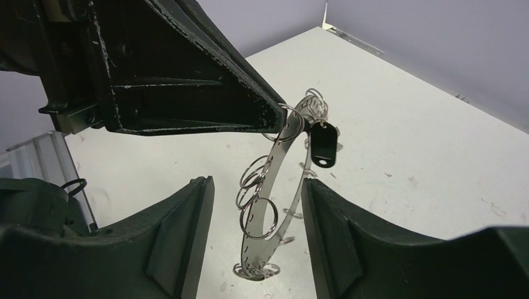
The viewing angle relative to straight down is 40 deg.
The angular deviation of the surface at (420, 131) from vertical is 90 deg.
